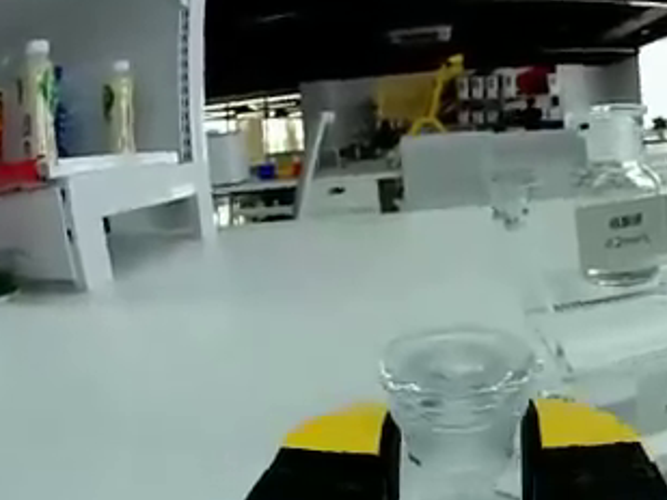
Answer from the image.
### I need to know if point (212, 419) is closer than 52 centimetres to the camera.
yes

